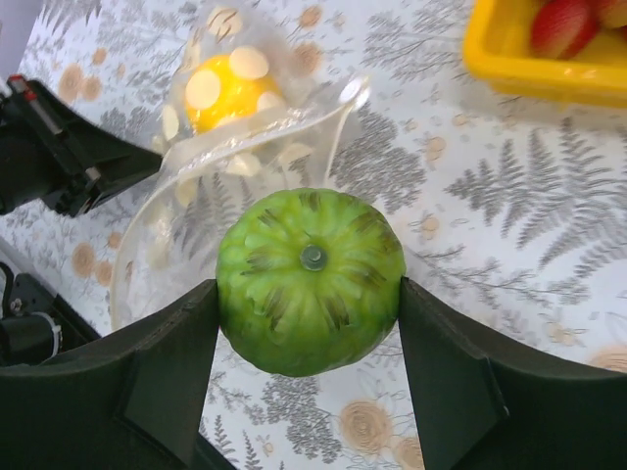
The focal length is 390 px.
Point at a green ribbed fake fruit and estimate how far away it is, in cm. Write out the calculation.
Pixel: (310, 269)
Edge pixels: (311, 189), (311, 374)
Apparent span = 374 - 189 = 185 px
Actual span ≈ 6.7 cm
Distance = focal length × actual span / apparent span = 390 × 6.7 / 185 = 14.1 cm
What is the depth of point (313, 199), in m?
0.144
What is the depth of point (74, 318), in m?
0.442
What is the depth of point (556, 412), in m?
0.053
